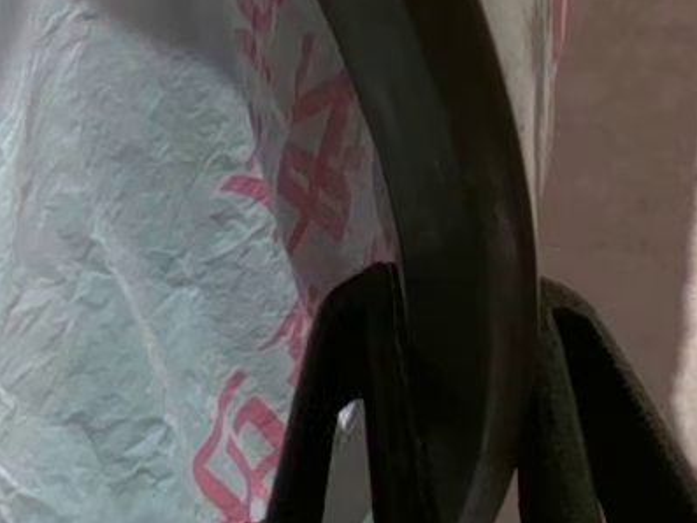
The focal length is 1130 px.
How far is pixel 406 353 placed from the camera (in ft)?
0.362

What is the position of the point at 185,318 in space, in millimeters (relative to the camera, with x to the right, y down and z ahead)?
(-26, 9, 177)

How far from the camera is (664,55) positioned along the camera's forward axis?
1.420ft

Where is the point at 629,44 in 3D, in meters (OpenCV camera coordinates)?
(0.105, -0.081, 0.429)

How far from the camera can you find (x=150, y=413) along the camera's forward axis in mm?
177

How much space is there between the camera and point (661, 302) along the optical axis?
52.1cm

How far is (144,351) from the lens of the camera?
17.8 centimetres

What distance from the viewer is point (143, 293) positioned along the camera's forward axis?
0.180 meters

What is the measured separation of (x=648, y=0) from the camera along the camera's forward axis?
16.41 inches

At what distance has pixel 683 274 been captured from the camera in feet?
1.674

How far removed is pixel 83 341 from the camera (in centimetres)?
18.3
